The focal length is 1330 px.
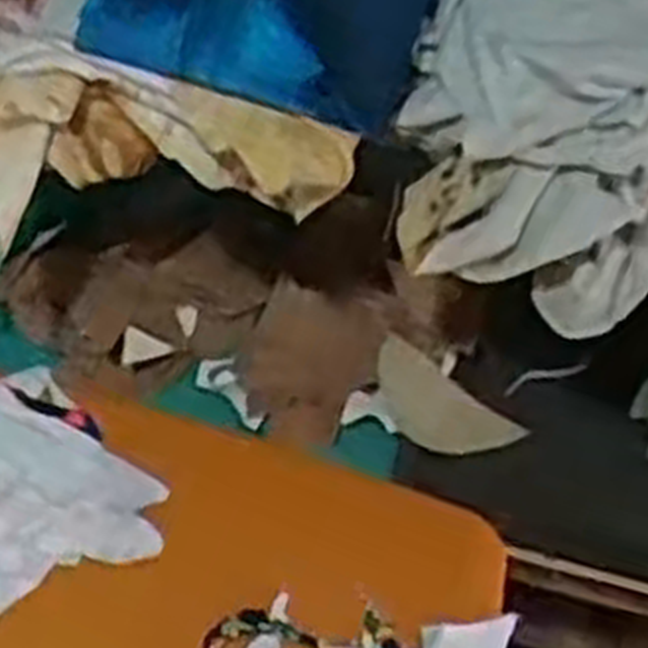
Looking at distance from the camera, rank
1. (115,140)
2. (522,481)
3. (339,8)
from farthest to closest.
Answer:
(522,481) → (115,140) → (339,8)

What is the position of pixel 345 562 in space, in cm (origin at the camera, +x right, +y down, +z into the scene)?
(1.1, 12.5, 72.2)

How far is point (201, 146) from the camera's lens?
2.350 feet

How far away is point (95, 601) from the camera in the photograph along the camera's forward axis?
715 millimetres

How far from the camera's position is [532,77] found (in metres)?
0.661

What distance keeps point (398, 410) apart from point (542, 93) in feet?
1.009

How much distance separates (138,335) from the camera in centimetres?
90.8

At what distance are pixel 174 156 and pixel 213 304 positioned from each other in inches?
9.82

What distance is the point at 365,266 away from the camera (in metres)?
1.048

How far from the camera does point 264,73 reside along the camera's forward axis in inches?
27.40

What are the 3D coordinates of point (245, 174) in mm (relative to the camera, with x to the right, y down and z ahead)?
(-43, -81, 718)

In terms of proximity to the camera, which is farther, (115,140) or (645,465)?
(645,465)

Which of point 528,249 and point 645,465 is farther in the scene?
point 645,465

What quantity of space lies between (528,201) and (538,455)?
0.819ft

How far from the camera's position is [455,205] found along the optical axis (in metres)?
0.716

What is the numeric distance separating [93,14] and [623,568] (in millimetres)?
476

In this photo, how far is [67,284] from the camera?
0.946 metres

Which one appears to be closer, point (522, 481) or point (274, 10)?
point (274, 10)

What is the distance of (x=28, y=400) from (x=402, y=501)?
0.725 ft

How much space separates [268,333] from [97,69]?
0.300 m

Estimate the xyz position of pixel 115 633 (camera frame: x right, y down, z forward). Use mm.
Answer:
(-109, 159, 705)

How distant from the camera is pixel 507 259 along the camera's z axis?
71.6cm

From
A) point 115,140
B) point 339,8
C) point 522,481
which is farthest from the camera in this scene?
point 522,481
